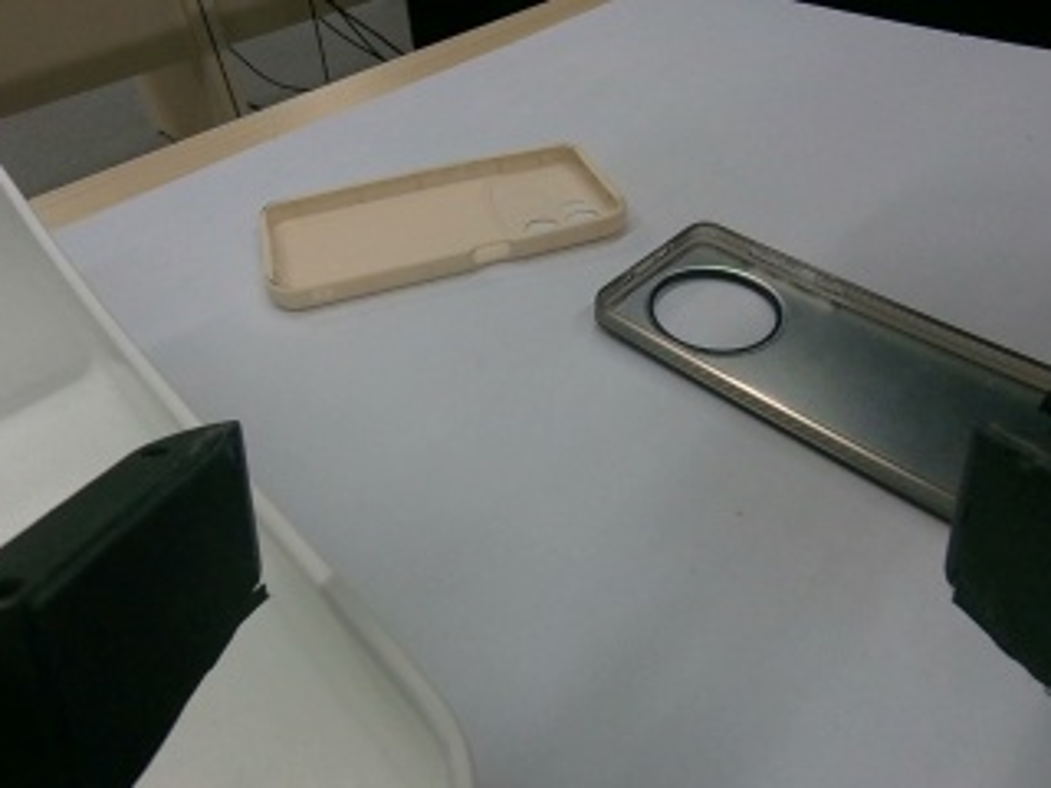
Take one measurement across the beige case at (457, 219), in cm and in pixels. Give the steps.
Physical size ≈ 17.0 cm
Edge pixels: (265, 261), (608, 186)
Size in the image = √((608 − 265)² + (261 − 186)²) = 351 px
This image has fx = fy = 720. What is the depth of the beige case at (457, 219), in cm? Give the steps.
Depth = focal length × physical size / size in the image = 720 × 17.0 / 351 = 34.9 cm
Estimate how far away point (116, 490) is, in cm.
7.1
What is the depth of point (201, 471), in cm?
7.7
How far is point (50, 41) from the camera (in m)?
1.359
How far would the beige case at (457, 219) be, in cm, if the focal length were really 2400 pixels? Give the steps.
Depth = focal length × physical size / size in the image = 2400 × 17.0 / 351 = 116.2 cm
